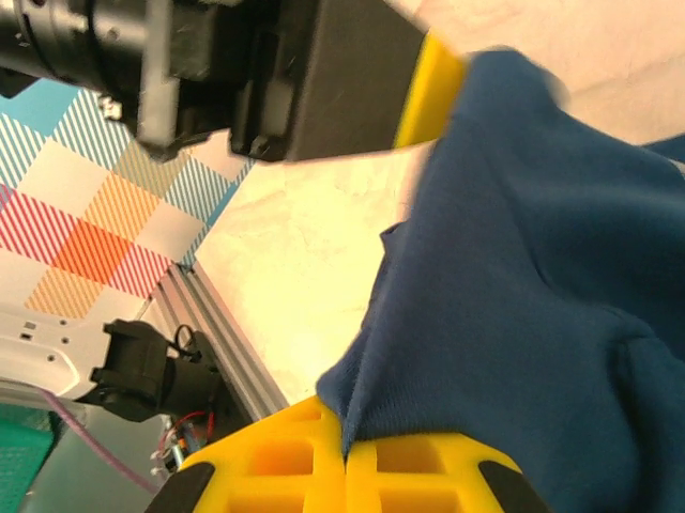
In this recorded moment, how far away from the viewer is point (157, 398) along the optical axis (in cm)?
42.3

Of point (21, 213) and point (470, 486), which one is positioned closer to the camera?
point (470, 486)

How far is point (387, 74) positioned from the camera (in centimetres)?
12.2

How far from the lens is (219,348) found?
53.3 centimetres

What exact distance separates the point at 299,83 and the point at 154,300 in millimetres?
668

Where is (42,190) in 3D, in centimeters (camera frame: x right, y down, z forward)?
(-42.0, -9.6, 59.3)

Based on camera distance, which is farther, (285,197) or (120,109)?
(285,197)

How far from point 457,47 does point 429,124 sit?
1.345ft

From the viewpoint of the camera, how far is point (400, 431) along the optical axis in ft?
0.236

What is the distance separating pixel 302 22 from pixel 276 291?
0.402 m

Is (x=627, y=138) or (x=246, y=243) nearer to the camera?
(x=627, y=138)

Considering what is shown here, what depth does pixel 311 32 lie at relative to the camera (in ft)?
0.400

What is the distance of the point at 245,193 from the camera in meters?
0.666

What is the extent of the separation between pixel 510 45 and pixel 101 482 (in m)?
0.755

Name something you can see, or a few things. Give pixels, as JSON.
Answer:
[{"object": "t-shirt", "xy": [514, 267]}]

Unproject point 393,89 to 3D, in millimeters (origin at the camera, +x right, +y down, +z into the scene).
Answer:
(16, -50, 123)

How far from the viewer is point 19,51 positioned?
0.456 feet

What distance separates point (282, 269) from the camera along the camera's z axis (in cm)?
51.7
